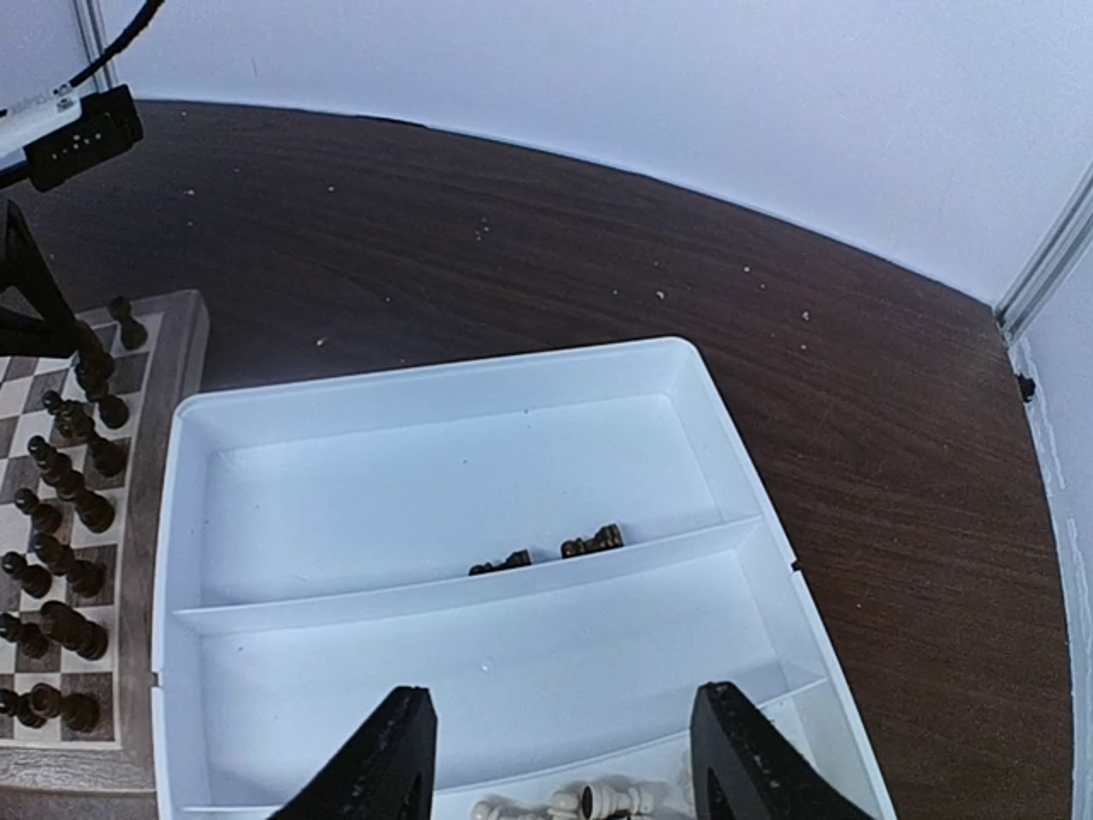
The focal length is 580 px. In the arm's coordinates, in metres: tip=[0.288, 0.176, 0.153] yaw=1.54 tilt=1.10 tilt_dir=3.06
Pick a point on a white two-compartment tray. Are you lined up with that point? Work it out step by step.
White two-compartment tray: at (332, 508)
Where the gripper would land if it went straight down: (529, 766)
Gap right in the picture ≈ -0.096 m
Gap up in the picture ≈ 0.112 m
Picture right, in the arm's axes = (cos(yaw), sin(yaw)) = (cos(1.54), sin(1.54)) = (0.031, 1.000)
Picture up, in the arm's axes = (-sin(yaw), cos(yaw)) = (-1.000, 0.031)
Move = gap right × picture right + gap up × picture up = -0.096 × (0.031, 1.000) + 0.112 × (-1.000, 0.031) = (-0.115, -0.093) m
Target = tip + move = (0.288, 0.176) + (-0.115, -0.093) = (0.173, 0.083) m
Distance to move = √((-0.115)² + (-0.093)²) = 0.148 m
Lined up (within 0.02 m)? 0.148 ≥ 0.02, so no
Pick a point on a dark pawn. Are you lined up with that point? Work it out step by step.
Dark pawn: at (120, 308)
Where the gripper would land if it went straight down: (529, 766)
Gap right in the picture ≈ -0.239 m
Gap up in the picture ≈ 0.194 m
Picture right, in the arm's axes = (cos(yaw), sin(yaw)) = (cos(1.54), sin(1.54)) = (0.031, 1.000)
Picture up, in the arm's axes = (-sin(yaw), cos(yaw)) = (-1.000, 0.031)
Move = gap right × picture right + gap up × picture up = -0.239 × (0.031, 1.000) + 0.194 × (-1.000, 0.031) = (-0.201, -0.233) m
Target = tip + move = (0.288, 0.176) + (-0.201, -0.233) = (0.087, -0.057) m
Distance to move = √((-0.201)² + (-0.233)²) = 0.308 m
Lined up (within 0.02 m)? 0.308 ≥ 0.02, so no
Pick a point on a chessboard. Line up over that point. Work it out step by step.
Chessboard: at (154, 376)
Where the gripper would land if it went straight down: (529, 766)
Gap right in the picture ≈ -0.214 m
Gap up in the picture ≈ 0.169 m
Picture right, in the arm's axes = (cos(yaw), sin(yaw)) = (cos(1.54), sin(1.54)) = (0.031, 1.000)
Picture up, in the arm's axes = (-sin(yaw), cos(yaw)) = (-1.000, 0.031)
Move = gap right × picture right + gap up × picture up = -0.214 × (0.031, 1.000) + 0.169 × (-1.000, 0.031) = (-0.176, -0.209) m
Target = tip + move = (0.288, 0.176) + (-0.176, -0.209) = (0.112, -0.033) m
Distance to move = √((-0.176)² + (-0.209)²) = 0.273 m
Lined up already (within 0.02 m)? 0.273 ≥ 0.02, so no
